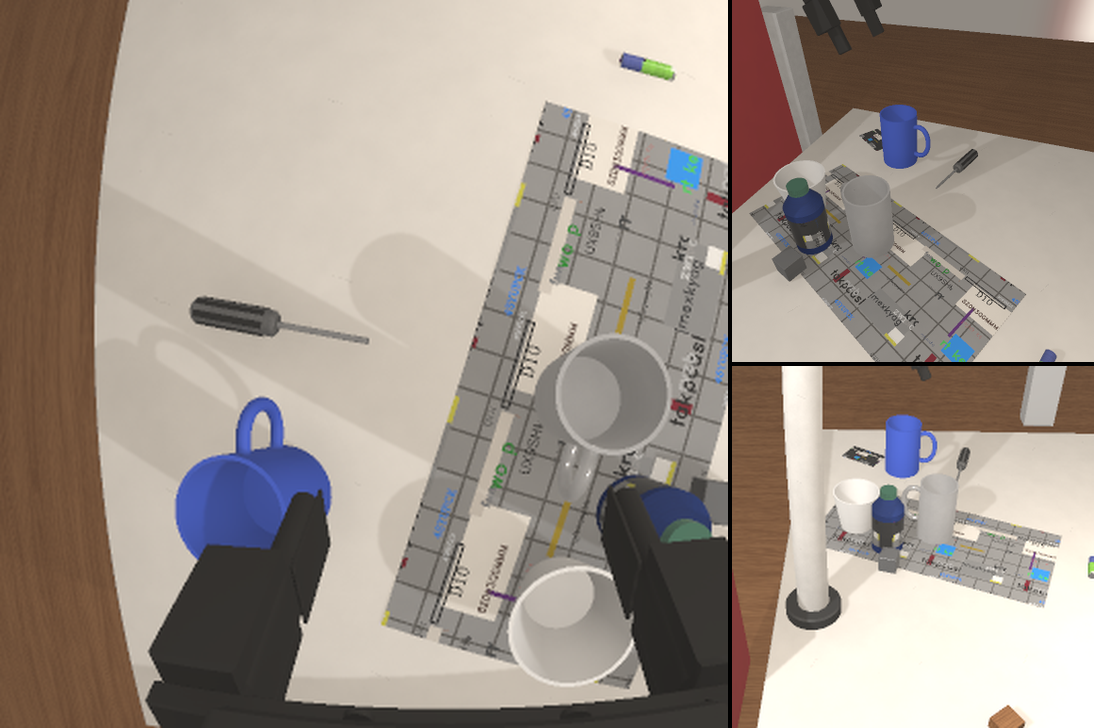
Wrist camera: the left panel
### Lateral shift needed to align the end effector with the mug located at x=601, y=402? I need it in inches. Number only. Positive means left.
-4.2

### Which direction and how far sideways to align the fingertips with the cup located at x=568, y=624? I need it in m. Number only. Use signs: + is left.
-0.087

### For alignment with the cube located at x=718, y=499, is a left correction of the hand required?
no

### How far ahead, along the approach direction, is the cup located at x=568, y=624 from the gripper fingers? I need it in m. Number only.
0.197

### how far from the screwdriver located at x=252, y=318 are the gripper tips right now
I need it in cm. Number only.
33.4

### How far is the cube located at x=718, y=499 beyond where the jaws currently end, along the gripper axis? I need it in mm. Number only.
214

